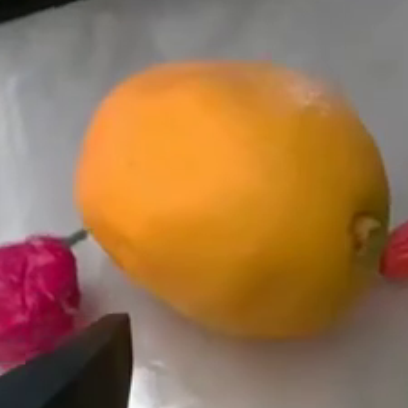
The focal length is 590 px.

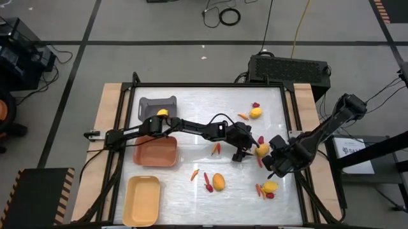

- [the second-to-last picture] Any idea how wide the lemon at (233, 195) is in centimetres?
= 6.5
